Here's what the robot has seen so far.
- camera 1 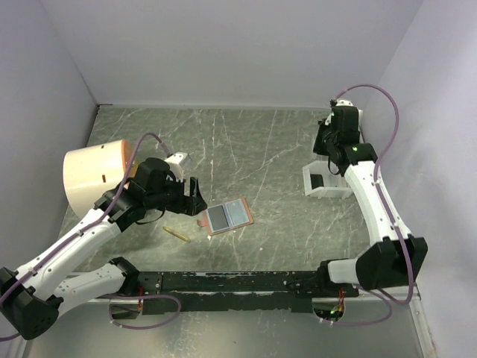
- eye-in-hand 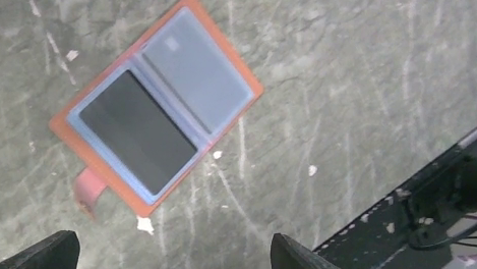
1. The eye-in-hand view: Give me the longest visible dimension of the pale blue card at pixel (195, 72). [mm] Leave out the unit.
93
